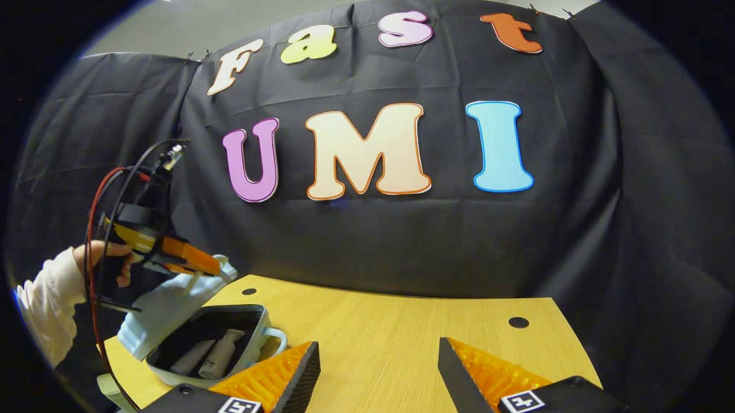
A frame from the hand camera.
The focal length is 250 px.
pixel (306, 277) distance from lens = 84.7 cm
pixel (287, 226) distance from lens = 82.0 cm
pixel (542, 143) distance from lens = 57.8 cm
